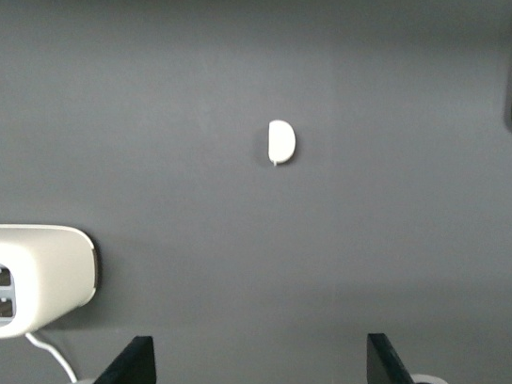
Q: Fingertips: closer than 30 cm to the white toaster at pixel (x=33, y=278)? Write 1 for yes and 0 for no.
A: 0
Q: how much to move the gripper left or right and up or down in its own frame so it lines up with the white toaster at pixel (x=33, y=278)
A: left 32.1 cm and down 4.1 cm
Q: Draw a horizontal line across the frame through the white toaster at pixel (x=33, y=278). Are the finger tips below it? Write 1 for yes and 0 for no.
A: 1
